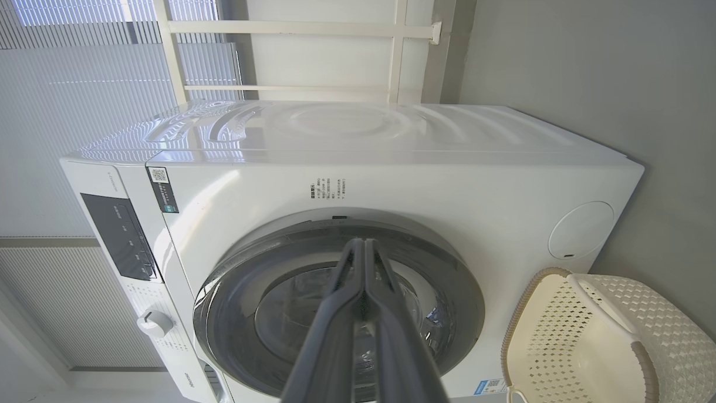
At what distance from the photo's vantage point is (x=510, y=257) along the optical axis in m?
0.44

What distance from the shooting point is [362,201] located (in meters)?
0.38

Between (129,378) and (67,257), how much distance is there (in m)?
0.94

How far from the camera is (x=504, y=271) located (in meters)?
0.46

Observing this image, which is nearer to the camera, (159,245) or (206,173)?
(206,173)

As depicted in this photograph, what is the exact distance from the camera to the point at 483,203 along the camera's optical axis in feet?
1.28

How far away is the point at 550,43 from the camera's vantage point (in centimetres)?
58.3

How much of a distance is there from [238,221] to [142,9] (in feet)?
3.52

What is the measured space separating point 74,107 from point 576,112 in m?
1.63

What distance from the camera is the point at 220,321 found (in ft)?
1.41

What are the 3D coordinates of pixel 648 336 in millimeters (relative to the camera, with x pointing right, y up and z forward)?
(301, -140, 284)

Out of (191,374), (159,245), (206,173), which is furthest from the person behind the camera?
(191,374)

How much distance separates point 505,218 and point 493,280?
123 mm

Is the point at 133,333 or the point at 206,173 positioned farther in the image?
the point at 133,333

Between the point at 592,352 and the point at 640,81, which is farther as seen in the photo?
the point at 592,352

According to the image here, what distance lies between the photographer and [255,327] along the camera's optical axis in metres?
0.48

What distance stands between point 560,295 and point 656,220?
0.17 m

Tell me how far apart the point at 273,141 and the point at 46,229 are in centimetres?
169.1

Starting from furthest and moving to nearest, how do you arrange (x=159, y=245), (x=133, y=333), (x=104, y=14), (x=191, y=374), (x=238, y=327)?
(x=133, y=333) > (x=104, y=14) > (x=191, y=374) > (x=238, y=327) > (x=159, y=245)

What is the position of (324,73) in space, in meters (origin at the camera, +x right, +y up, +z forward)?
(-0.124, 0.482, 1.078)

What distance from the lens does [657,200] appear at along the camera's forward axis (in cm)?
38.5

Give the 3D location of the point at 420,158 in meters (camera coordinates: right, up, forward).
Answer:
(0.079, 0.054, 0.360)

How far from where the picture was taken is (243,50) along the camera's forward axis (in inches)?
39.99
